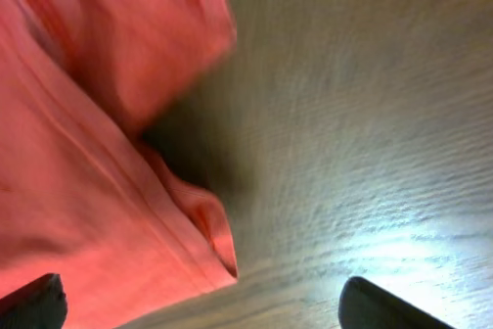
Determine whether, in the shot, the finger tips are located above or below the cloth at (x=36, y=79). Below.
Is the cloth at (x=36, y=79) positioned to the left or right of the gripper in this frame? Left.
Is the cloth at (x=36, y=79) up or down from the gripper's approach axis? Up.
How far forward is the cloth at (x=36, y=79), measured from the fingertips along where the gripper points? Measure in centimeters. 5.1 cm.
